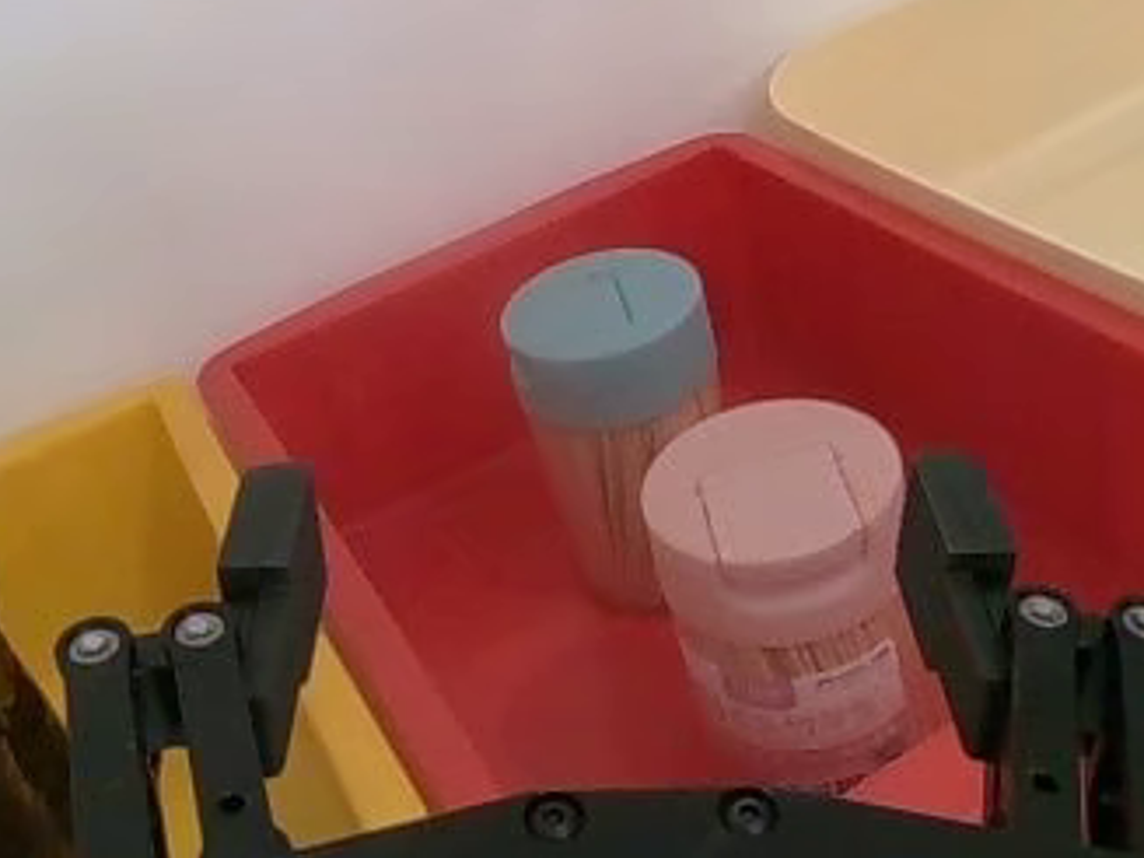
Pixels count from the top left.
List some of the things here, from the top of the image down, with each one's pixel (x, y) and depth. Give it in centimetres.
1. blue lid toothpick container: [613, 355], 31.7 cm
2. pink lid toothpick container: [774, 527], 25.3 cm

